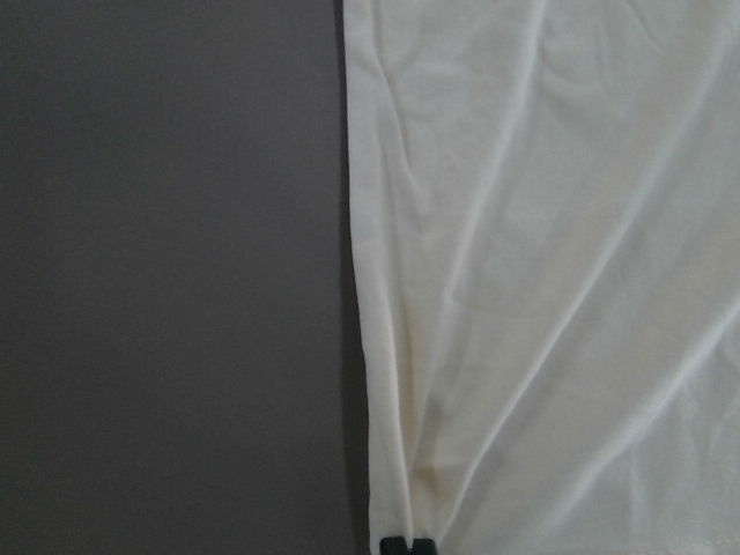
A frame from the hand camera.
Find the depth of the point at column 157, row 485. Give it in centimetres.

15.6

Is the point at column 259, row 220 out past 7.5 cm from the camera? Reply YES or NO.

YES

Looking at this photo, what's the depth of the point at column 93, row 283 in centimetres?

15.6

